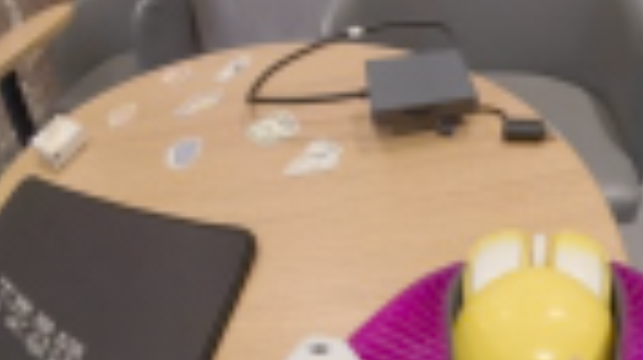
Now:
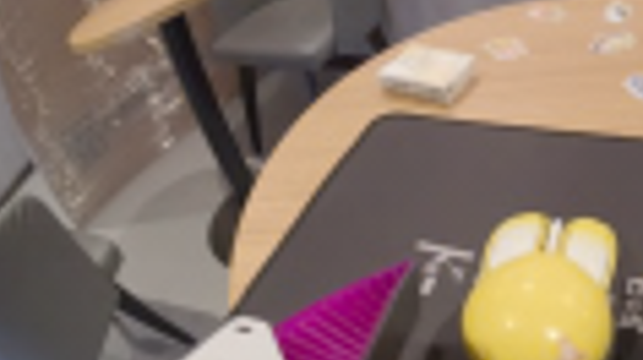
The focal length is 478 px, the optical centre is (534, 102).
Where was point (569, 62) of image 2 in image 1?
[149, 128]
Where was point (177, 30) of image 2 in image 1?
[12, 94]
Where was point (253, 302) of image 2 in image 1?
out of view
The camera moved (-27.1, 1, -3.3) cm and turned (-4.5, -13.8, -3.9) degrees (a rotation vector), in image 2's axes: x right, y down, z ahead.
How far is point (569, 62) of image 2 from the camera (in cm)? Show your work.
In image 1: (149, 128)
Lens distortion: too large to triangulate
Estimated depth ≈ 40.1 cm
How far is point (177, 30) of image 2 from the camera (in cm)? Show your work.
In image 1: (12, 94)
Lens distortion: too large to triangulate
Estimated depth ≈ 83.5 cm
